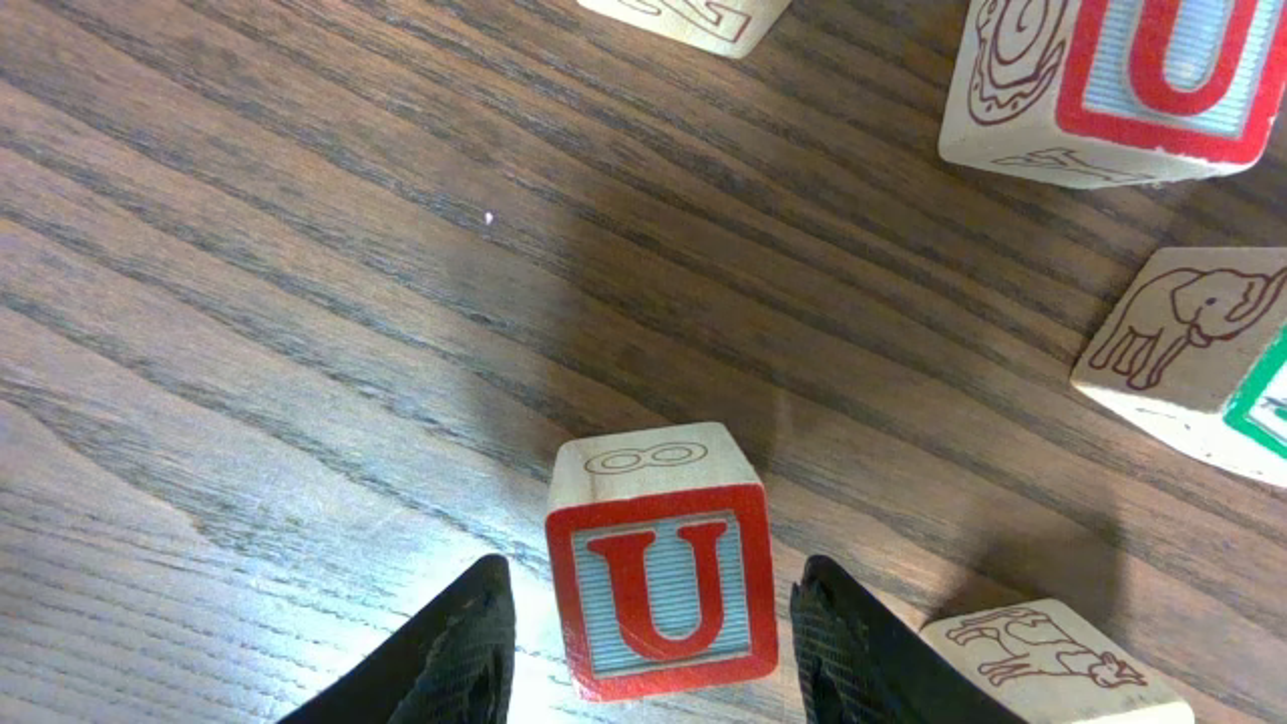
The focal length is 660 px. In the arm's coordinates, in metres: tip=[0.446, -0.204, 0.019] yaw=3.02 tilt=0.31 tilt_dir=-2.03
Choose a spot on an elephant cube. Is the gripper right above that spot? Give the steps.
Elephant cube: pixel (1187, 344)
Going straight down, the gripper lands at: (641, 593)
Error right in the image ≈ 0.085 m
Error up in the image ≈ 0.036 m
Image right, in the arm's axes = (cos(yaw), sin(yaw)) = (cos(3.02), sin(3.02)) = (-0.993, 0.121)
Image up, in the arm's axes = (-sin(yaw), cos(yaw)) = (-0.121, -0.993)
Move = error right * image right + error up * image up = 0.085 * (-0.993, 0.121) + 0.036 * (-0.121, -0.993) = (-0.089, -0.025) m
Target = tip + move = (0.446, -0.204) + (-0.089, -0.025) = (0.357, -0.229) m
Length of the move = sqrt((-0.089)^2 + (-0.025)^2) = 0.092 m
Lined up (within 0.02 m)? 0.092 >= 0.02, so no
